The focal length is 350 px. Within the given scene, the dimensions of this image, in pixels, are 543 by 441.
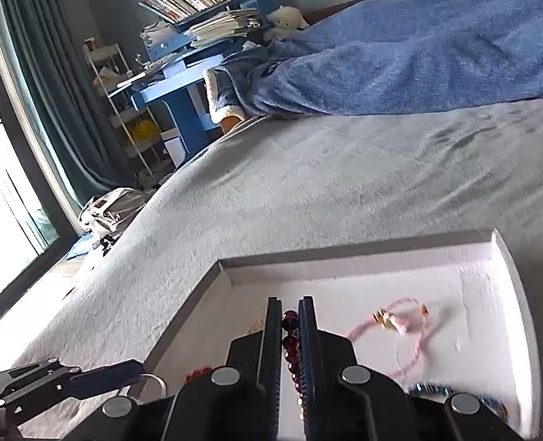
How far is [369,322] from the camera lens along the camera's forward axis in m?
0.271

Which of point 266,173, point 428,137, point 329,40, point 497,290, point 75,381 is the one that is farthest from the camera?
point 329,40

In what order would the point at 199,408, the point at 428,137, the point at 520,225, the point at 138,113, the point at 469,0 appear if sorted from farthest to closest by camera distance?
1. the point at 138,113
2. the point at 469,0
3. the point at 428,137
4. the point at 520,225
5. the point at 199,408

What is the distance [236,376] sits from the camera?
0.076 m

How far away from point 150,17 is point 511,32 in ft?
6.523

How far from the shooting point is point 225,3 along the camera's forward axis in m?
1.456

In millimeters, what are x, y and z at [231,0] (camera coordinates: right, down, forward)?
(-207, -1072, 1439)

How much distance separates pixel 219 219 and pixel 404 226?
307mm

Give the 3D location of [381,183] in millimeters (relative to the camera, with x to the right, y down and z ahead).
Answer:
(158, -54, 485)

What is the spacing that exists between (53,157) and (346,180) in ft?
6.011

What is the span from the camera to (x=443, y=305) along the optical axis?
253mm

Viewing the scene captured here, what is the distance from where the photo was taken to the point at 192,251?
0.504m

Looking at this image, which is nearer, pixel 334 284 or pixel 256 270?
pixel 334 284

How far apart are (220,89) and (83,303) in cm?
78.0

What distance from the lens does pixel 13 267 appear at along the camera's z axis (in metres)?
1.669

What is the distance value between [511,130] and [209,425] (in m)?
0.640

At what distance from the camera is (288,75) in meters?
0.972

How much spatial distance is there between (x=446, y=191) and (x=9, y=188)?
7.139ft

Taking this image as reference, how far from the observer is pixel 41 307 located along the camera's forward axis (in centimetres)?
139.2

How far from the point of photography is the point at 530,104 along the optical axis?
57.8 cm

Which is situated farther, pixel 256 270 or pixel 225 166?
pixel 225 166

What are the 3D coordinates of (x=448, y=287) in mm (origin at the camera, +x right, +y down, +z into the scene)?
(151, 57, 266)

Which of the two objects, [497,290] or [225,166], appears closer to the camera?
[497,290]
